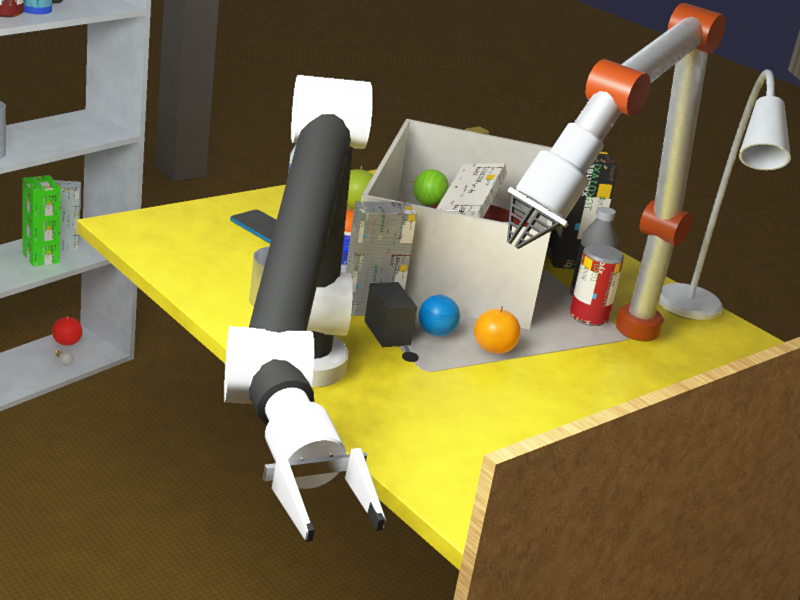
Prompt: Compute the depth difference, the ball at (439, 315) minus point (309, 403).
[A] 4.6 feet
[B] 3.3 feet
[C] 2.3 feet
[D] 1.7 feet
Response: [D]

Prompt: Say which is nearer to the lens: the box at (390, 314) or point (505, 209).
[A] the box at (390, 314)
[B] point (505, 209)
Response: [A]

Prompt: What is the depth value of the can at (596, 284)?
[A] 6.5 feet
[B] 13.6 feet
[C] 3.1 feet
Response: [A]

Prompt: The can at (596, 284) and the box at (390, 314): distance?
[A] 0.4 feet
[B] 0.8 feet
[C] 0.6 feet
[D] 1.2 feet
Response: [D]

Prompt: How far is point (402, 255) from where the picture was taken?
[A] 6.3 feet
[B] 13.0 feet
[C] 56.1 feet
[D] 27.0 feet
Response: [A]

